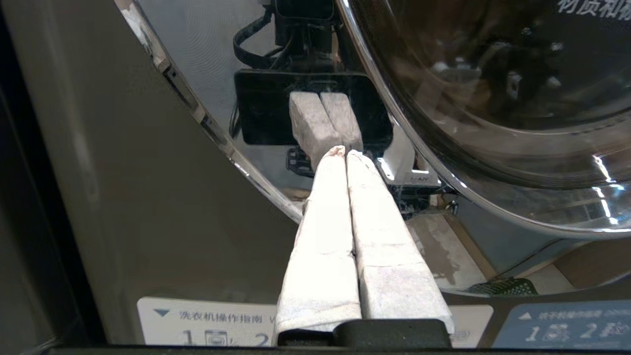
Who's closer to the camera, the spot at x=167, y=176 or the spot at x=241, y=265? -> spot at x=167, y=176
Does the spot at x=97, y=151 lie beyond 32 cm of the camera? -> no
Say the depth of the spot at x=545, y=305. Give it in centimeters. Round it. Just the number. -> 27
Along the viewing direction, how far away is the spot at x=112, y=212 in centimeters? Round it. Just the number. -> 18
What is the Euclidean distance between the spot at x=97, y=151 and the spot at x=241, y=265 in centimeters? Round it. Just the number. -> 10
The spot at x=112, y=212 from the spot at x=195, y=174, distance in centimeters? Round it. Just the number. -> 5
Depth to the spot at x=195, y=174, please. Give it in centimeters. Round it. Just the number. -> 17
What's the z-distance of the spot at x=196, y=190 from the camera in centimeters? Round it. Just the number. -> 18
